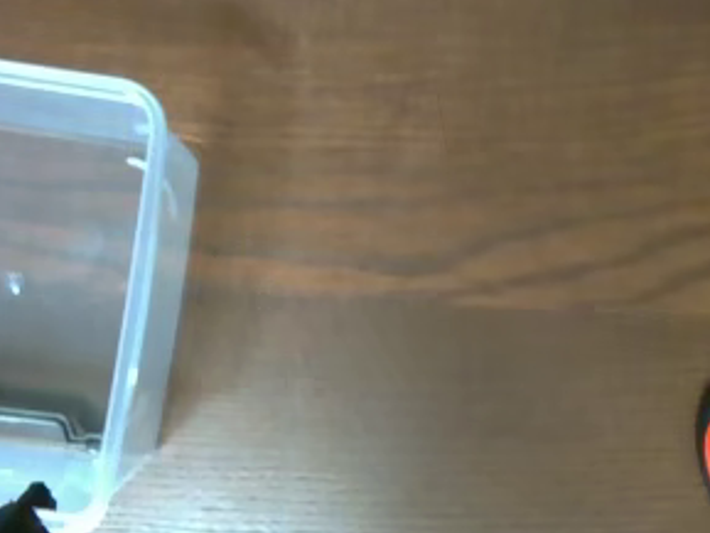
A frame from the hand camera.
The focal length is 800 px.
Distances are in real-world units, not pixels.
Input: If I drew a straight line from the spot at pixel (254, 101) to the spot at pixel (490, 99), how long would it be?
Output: Around 4.9 inches, point to point.
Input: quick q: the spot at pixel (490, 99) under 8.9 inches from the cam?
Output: no
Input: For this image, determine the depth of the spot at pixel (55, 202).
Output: 16.9 inches or so.
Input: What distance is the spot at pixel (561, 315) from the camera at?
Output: It's 16.0 inches away.
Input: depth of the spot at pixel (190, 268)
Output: Maybe 16.7 inches.
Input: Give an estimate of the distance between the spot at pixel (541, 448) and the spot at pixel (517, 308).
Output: Somewhere around 2.9 inches.
